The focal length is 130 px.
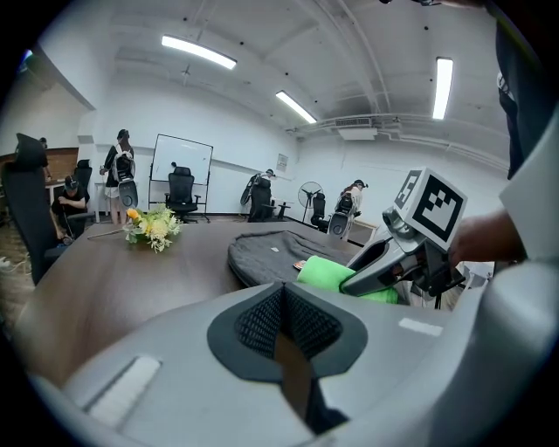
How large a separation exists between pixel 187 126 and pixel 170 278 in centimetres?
330.9

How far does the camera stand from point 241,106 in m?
2.648

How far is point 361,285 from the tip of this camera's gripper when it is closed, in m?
0.108

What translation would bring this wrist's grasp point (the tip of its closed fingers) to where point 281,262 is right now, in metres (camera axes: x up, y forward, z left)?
(-0.060, 0.231, 0.007)

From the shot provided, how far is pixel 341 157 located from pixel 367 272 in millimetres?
4044

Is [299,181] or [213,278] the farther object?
[299,181]

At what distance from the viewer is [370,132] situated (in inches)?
90.44

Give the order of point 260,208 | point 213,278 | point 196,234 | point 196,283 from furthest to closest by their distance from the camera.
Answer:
point 260,208 → point 196,234 → point 213,278 → point 196,283

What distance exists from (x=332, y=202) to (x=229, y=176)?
2.885 metres

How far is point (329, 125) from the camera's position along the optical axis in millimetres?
2797

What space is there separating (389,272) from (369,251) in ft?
0.209

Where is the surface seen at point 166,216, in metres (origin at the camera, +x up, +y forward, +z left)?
(0.010, 0.349, 0.373)

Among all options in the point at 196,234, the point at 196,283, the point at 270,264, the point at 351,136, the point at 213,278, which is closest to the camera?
the point at 196,283

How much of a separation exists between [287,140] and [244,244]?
14.716 ft

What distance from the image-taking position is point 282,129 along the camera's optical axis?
144.69 inches

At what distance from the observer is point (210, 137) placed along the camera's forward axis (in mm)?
2481

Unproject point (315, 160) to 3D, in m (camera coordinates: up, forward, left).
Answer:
(1.916, 3.923, -1.098)

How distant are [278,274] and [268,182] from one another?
2162 millimetres

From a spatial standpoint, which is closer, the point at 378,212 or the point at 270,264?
the point at 270,264

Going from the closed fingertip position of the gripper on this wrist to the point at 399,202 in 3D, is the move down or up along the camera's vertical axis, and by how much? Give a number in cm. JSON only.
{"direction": "up", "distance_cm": 7.7}

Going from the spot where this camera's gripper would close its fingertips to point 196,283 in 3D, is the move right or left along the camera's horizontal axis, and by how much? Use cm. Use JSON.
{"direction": "left", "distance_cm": 18.0}

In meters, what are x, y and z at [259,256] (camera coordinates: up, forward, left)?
(-0.098, 0.344, 0.058)

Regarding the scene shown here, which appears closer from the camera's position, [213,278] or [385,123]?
[213,278]

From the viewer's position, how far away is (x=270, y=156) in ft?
12.188

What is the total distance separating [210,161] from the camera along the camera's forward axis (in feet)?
8.174

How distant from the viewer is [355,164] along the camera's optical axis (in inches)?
122.83

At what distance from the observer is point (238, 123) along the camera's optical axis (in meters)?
2.771
